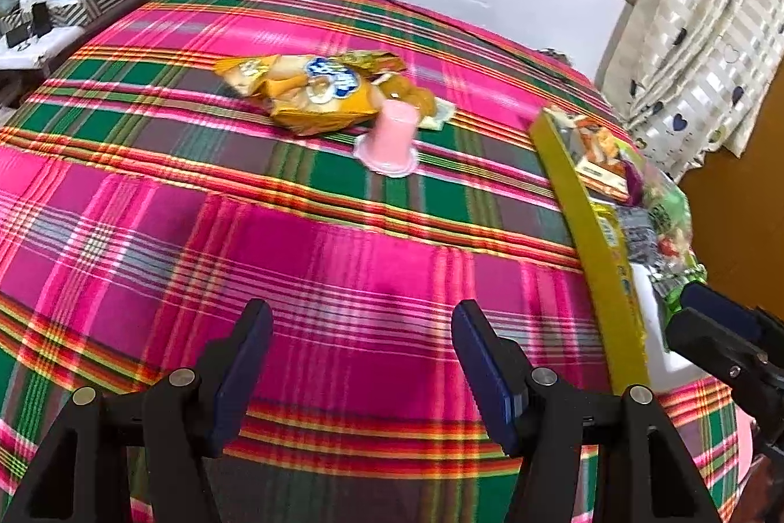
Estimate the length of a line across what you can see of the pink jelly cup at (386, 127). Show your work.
Physical size ≈ 5.2 cm
Edge pixels: (385, 175), (387, 99)
Apparent size = √((387 - 385)² + (175 - 99)²) = 76 px
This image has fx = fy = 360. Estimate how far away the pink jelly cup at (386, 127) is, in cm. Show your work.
Distance from the camera = focal length × physical size / apparent size = 360 × 5.2 / 76 = 24.6 cm
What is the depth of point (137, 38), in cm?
29.8
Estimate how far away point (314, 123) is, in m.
0.22
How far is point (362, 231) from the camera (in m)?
0.21
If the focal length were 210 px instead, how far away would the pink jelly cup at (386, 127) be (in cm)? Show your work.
Distance from the camera = focal length × physical size / apparent size = 210 × 5.2 / 76 = 14.4 cm
